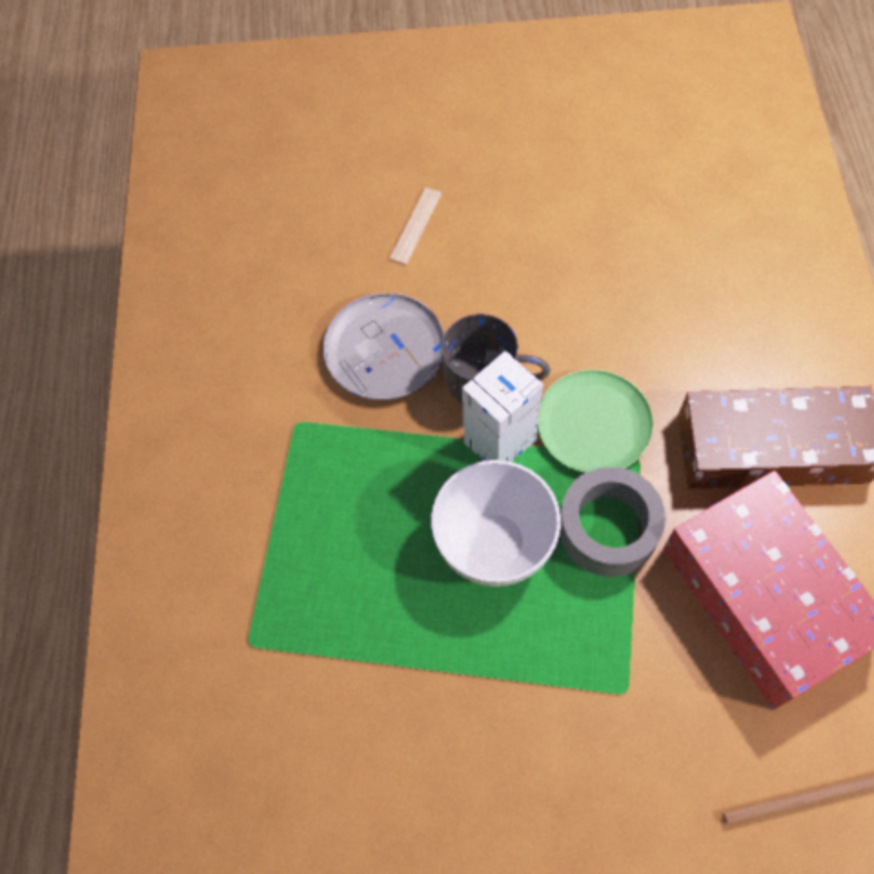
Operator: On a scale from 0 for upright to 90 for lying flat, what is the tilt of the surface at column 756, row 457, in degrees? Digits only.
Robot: 88
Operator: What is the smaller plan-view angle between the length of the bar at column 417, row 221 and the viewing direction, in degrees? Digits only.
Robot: 27
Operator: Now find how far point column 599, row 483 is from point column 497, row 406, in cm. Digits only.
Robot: 15.4
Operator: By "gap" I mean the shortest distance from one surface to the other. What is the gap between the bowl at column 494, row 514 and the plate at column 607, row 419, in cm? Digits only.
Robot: 6.3
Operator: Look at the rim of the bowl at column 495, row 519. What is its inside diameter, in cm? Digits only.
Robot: 13.0
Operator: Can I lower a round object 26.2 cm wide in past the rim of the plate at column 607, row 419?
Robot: no
